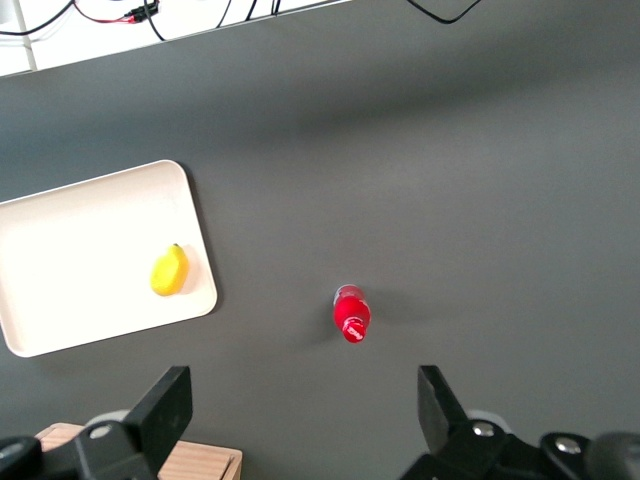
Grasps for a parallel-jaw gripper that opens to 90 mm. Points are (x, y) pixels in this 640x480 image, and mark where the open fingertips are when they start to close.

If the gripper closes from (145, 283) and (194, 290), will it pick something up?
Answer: Yes

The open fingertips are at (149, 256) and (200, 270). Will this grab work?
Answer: Yes

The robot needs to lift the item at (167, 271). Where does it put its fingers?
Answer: [[149, 260], [194, 288]]

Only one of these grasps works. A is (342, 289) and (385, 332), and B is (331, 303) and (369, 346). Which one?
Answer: B

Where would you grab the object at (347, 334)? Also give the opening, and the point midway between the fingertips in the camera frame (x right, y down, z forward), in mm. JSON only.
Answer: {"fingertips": [[333, 301], [375, 340]], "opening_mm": 77, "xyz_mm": [40, 107, 515]}

